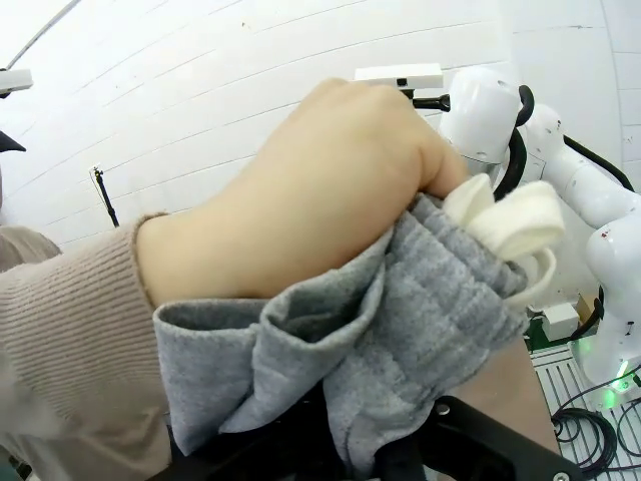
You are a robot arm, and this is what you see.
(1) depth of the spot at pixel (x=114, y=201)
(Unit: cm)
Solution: 198cm
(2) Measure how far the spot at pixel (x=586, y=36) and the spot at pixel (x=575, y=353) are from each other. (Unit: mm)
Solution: 1531mm
